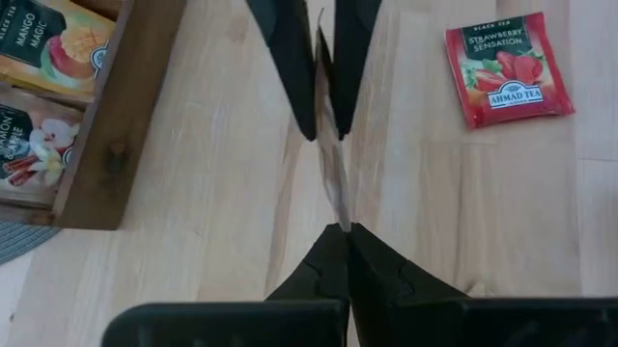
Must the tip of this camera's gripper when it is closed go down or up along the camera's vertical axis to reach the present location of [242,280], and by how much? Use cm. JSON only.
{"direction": "down", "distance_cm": 5.2}

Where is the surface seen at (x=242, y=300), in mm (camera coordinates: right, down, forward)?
(-46, 83, 208)

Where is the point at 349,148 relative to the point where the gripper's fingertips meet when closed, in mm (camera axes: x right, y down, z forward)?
(16, -38, 109)

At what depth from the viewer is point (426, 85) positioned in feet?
0.720

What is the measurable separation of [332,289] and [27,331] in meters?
0.284

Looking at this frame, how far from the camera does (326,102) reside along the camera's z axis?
0.102 metres

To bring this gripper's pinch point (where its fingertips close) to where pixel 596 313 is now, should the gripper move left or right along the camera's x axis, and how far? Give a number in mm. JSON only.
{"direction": "right", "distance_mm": 21}

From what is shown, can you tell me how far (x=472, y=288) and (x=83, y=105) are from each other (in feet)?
0.916

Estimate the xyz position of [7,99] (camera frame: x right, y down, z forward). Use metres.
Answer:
(-0.189, -0.048, 0.192)

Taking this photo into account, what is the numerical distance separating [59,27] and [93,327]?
21.0cm

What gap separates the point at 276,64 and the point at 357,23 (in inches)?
1.07

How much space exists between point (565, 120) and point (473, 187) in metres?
0.074

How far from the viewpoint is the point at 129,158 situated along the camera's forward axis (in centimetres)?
23.3

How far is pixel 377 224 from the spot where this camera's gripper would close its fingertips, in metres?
0.102

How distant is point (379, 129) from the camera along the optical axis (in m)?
0.218

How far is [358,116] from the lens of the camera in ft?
0.730

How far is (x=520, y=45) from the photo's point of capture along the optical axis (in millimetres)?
209

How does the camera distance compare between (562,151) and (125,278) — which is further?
(125,278)

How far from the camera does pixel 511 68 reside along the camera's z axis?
20.6 cm

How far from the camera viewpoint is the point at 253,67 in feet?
0.803

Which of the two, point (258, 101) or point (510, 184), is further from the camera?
point (258, 101)

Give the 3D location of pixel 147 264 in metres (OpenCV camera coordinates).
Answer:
(-0.119, 0.064, 0.224)

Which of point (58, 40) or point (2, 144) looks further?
point (58, 40)

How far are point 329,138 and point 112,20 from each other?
0.729 ft

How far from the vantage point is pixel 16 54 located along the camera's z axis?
0.199 metres
